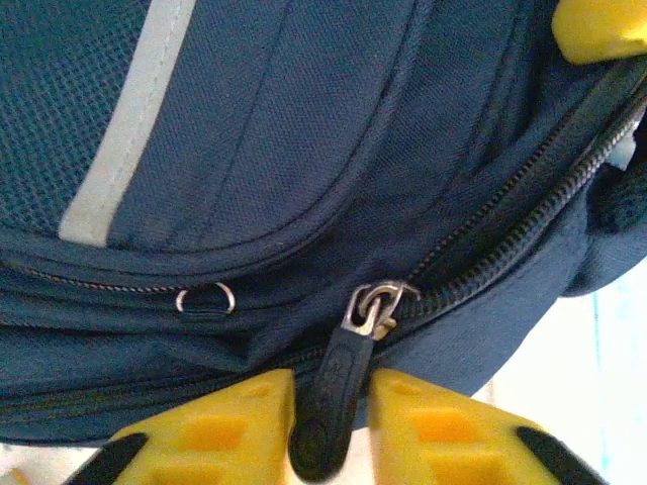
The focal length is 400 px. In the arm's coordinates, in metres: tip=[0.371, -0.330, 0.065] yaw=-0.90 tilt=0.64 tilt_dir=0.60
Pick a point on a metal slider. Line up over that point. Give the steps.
Metal slider: at (376, 306)
Where the gripper would land: (330, 389)
Error right in the picture: about 0.010 m
Error up in the picture: about 0.019 m
Picture right, in the arm's axes = (cos(yaw), sin(yaw)) = (cos(-0.90), sin(-0.90)) = (0.622, -0.783)
Picture up, in the arm's axes = (-sin(yaw), cos(yaw)) = (0.783, 0.622)
Move = error right * picture right + error up * picture up = 0.010 * (0.622, -0.783) + 0.019 * (0.783, 0.622) = (0.021, 0.004) m
New position = tip + move = (0.371, -0.330) + (0.021, 0.004) = (0.392, -0.326) m
Distance to move = sqrt(0.021^2 + 0.004^2) = 0.021 m
Already lined up (within 0.02 m)? 0.021 >= 0.02, so no
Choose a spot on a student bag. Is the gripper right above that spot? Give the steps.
Student bag: at (304, 121)
Where the gripper would land: (330, 389)
Error right in the picture: about -0.005 m
Error up in the picture: about 0.058 m
Picture right, in the arm's axes = (cos(yaw), sin(yaw)) = (cos(-0.90), sin(-0.90)) = (0.622, -0.783)
Picture up, in the arm's axes = (-sin(yaw), cos(yaw)) = (0.783, 0.622)
Move = error right * picture right + error up * picture up = -0.005 * (0.622, -0.783) + 0.058 * (0.783, 0.622) = (0.042, 0.040) m
New position = tip + move = (0.371, -0.330) + (0.042, 0.040) = (0.413, -0.290) m
Distance to move = sqrt(0.042^2 + 0.040^2) = 0.058 m
Lined up (within 0.02 m)? 0.058 >= 0.02, so no
